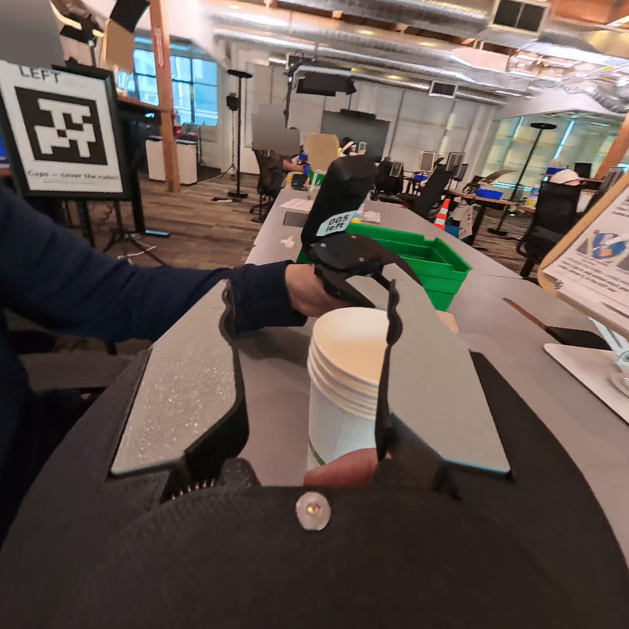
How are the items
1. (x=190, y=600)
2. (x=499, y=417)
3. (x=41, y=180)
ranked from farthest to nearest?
(x=41, y=180), (x=499, y=417), (x=190, y=600)

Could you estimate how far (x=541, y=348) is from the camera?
1.609 ft

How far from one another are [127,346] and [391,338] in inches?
67.37

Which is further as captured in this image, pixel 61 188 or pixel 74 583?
pixel 61 188

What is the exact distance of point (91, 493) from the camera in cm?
5.6

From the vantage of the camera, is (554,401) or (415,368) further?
(554,401)

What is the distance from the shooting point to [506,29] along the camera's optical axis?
353.6 centimetres

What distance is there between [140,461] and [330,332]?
5.41 inches

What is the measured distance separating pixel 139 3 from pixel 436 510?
2834 millimetres

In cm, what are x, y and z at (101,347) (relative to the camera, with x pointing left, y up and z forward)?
(104.5, -16.3, 144.1)

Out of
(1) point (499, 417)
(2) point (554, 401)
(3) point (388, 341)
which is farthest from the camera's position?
(2) point (554, 401)

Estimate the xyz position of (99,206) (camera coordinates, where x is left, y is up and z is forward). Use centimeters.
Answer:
(237.0, 119.8, 321.8)

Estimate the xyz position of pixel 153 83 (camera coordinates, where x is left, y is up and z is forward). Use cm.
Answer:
(272.6, 391.1, 489.2)

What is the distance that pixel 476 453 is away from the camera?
2.50 inches

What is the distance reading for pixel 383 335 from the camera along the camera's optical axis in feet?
0.628

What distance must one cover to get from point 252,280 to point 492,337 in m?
0.409

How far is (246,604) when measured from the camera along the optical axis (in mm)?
41

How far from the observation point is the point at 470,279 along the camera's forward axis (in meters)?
0.759

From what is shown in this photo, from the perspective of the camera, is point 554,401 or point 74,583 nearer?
point 74,583

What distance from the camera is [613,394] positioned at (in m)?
0.402

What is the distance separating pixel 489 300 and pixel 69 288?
2.429ft

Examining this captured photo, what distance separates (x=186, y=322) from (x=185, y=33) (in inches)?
257.67

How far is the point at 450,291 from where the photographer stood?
1.660ft
